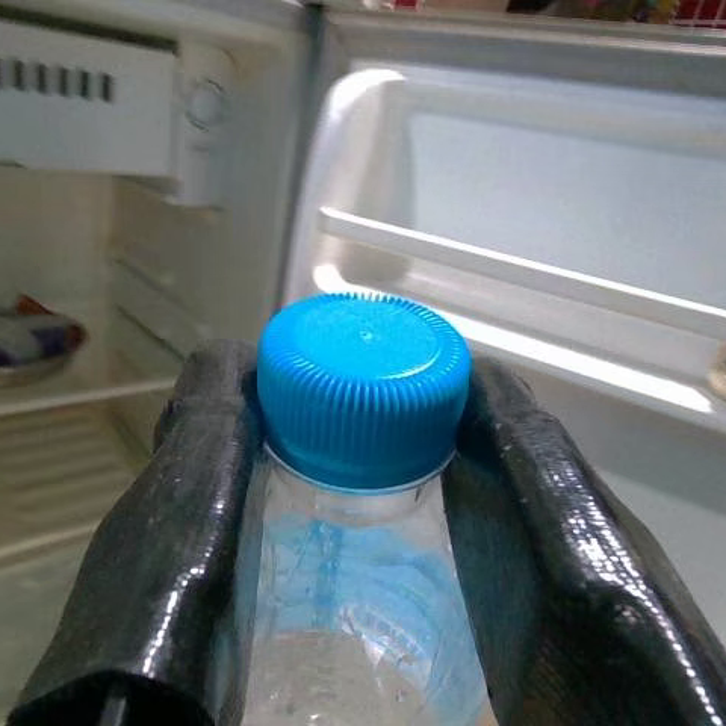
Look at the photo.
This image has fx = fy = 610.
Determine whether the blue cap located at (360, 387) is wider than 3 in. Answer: Nope.
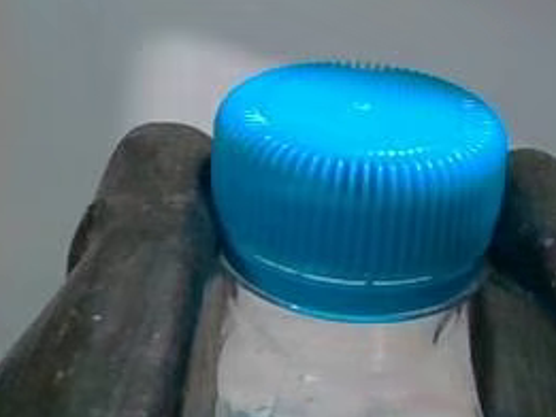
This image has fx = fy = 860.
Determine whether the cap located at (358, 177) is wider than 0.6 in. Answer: Yep.
